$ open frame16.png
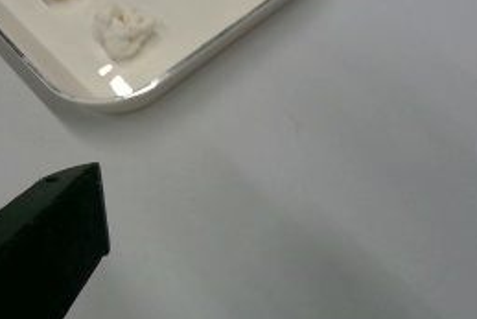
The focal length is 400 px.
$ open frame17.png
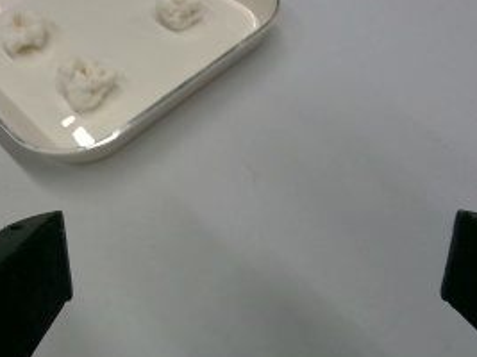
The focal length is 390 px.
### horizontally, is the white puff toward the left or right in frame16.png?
Left

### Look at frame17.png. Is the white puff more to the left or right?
Left

